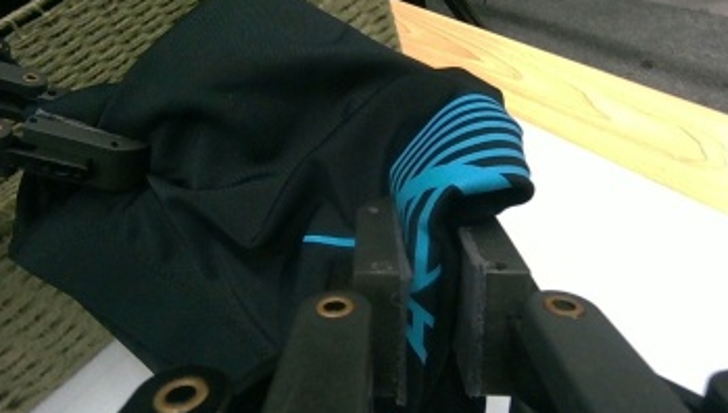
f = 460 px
### Tell me the distance from the viewpoint to the spot at column 257, row 84.
A: 16.9 centimeters B: 1.6 centimeters C: 3.5 centimeters D: 7.7 centimeters
A

### Give me the depth of the spot at column 658, row 270.
A: 14.3 centimeters B: 8.3 centimeters C: 4.8 centimeters D: 24.7 centimeters
D

### Is the spot at column 359, row 376 nearer than 3.2 centimeters to the camera or not?
A: Yes B: No
B

### Give me the range from the camera to the spot at column 11, row 213.
A: 12.9 centimeters B: 23.9 centimeters
B

### How far from the camera would you say the spot at column 587, row 84 is?
A: 37.2 centimeters B: 66.7 centimeters C: 119.7 centimeters
A

### How far does the camera sit from the spot at column 716, row 192?
A: 57.8 centimeters B: 14.3 centimeters C: 28.8 centimeters
C

### Range to the spot at column 165, row 243?
A: 58.4 centimeters B: 31.1 centimeters C: 109.7 centimeters D: 16.6 centimeters
D

### What is the true 3D distance from the spot at column 257, row 84 to the spot at column 658, row 270?
A: 45.7 centimeters B: 23.3 centimeters
B

